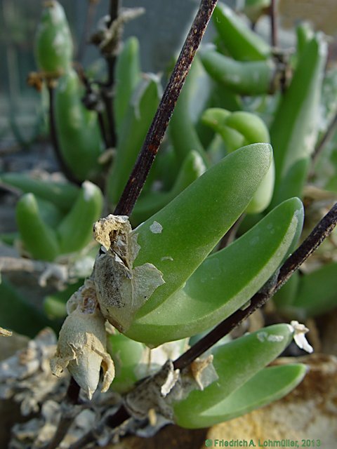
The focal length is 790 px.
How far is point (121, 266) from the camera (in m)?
0.100
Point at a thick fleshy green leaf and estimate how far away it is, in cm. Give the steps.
Location: (199, 218)
Opposite edges: (138, 316), (263, 144)
Apparent span = sqrt((263 - 138)^2 + (316 - 144)^2) = 213 px
Actual span: about 2.7 cm
Distance = focal length * actual span / apparent span = 790 * 2.7 / 213 = 10.0 cm
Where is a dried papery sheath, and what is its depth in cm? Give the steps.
Location: (121, 272)
Opposite edges: (114, 216), (127, 328)
Apparent span = sqrt((127 - 114)^2 + (328 - 216)^2) = 113 px
Actual span: about 1.4 cm
Distance = focal length * actual span / apparent span = 790 * 1.4 / 113 = 9.8 cm
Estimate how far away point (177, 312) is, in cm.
10.6
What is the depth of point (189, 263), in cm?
10.0
